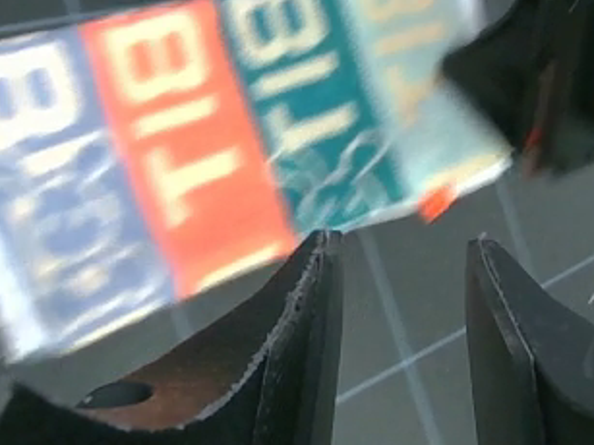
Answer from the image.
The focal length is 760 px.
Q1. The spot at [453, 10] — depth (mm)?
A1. Along the camera's viewing axis, the spot at [453, 10] is 363 mm out.

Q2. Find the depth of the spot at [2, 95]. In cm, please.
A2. The spot at [2, 95] appears at a camera distance of 32.2 cm.

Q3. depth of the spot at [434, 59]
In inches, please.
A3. The spot at [434, 59] lies at roughly 14.6 in from the camera.

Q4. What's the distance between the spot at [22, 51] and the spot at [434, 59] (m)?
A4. Measured in 3D, the distance from the spot at [22, 51] to the spot at [434, 59] is 0.185 m.

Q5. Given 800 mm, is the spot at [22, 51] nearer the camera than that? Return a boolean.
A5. True

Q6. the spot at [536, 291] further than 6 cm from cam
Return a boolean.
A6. True

